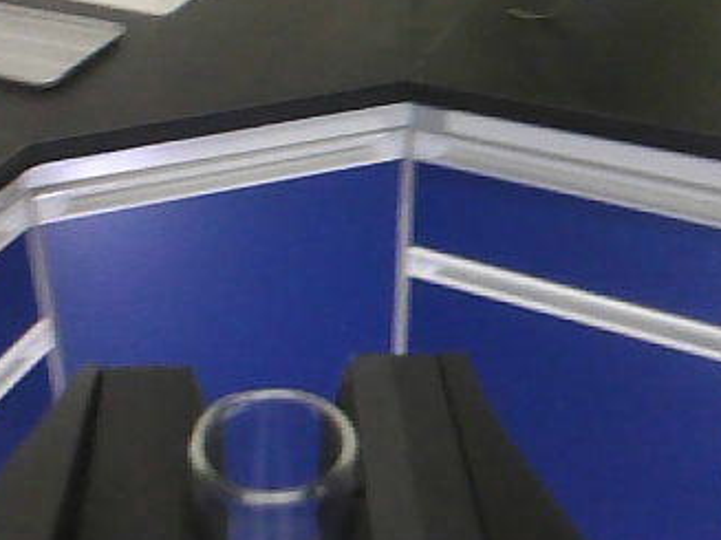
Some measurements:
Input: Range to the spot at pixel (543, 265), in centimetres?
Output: 109.9
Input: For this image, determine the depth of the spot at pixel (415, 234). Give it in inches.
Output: 44.9
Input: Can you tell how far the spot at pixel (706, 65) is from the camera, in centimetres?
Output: 104.2
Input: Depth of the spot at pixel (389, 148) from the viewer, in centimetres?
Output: 107.3
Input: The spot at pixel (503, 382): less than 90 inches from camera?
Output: yep
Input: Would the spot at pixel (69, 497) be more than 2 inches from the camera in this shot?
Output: yep
